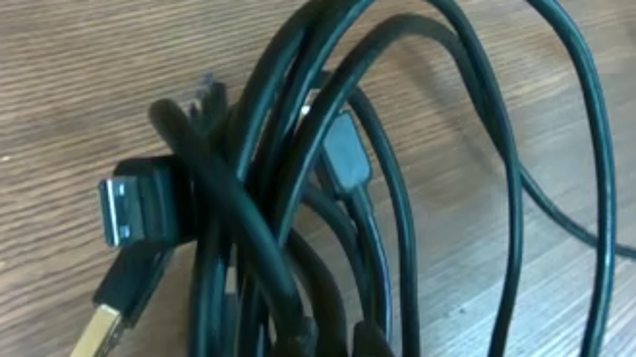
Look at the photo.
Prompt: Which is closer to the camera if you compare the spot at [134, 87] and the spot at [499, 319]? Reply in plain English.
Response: Between the spot at [134, 87] and the spot at [499, 319], the lens is nearest to the spot at [134, 87].

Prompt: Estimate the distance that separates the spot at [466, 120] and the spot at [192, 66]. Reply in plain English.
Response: distance from the spot at [466, 120] to the spot at [192, 66] is roughly 14.7 cm

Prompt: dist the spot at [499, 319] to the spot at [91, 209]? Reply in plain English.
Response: The real-world distance between the spot at [499, 319] and the spot at [91, 209] is approximately 20.2 cm.

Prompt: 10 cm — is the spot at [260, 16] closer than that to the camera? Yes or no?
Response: no

